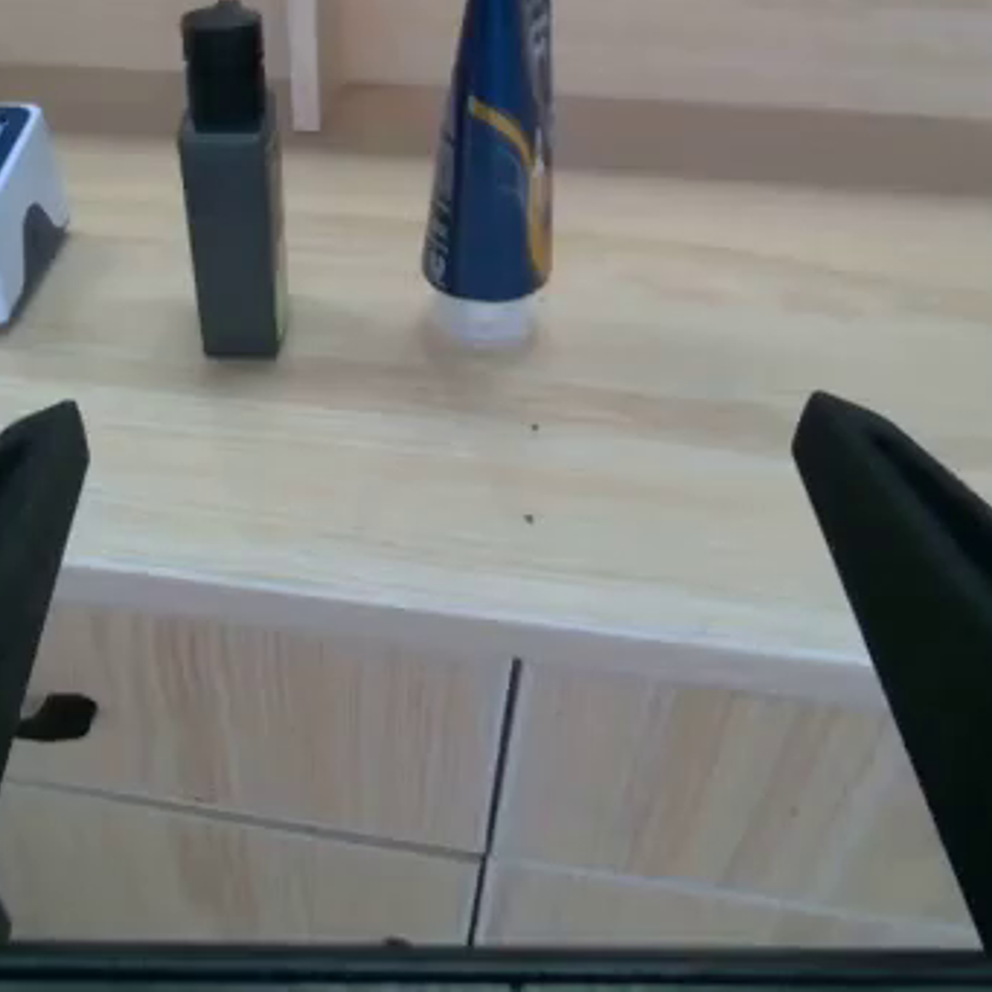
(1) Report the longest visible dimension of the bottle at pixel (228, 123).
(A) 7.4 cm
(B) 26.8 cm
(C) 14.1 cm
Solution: C
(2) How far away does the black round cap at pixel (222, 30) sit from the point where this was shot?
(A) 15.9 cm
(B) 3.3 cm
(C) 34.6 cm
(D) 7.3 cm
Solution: C
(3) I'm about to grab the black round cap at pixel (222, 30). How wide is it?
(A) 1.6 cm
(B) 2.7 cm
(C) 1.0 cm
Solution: B
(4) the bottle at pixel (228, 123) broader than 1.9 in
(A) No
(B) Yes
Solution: A
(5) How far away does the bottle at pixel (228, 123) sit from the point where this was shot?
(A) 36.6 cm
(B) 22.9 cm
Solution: A
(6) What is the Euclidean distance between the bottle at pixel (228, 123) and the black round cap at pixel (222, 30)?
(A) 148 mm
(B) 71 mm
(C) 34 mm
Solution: C
